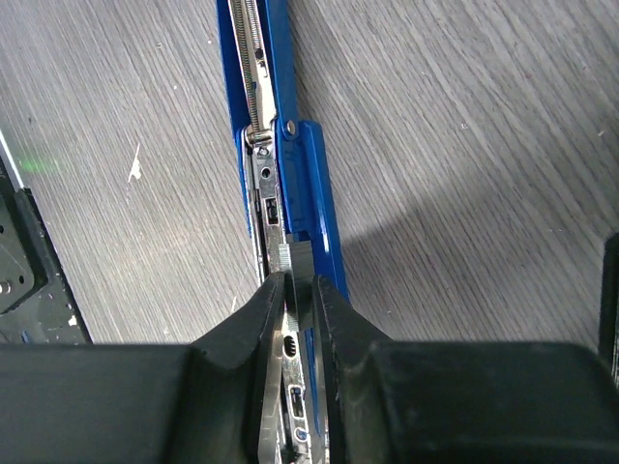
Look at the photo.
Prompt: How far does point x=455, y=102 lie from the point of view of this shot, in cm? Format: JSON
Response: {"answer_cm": 14.2}

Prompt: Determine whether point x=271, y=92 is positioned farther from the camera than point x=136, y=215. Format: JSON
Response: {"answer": false}

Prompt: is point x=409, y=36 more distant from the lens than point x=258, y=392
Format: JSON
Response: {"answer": true}

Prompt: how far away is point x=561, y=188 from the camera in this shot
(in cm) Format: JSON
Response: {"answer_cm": 13.0}

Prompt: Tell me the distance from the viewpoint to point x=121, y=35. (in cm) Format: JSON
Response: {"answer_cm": 21.2}

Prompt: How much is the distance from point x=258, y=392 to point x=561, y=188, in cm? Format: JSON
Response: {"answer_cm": 12.4}

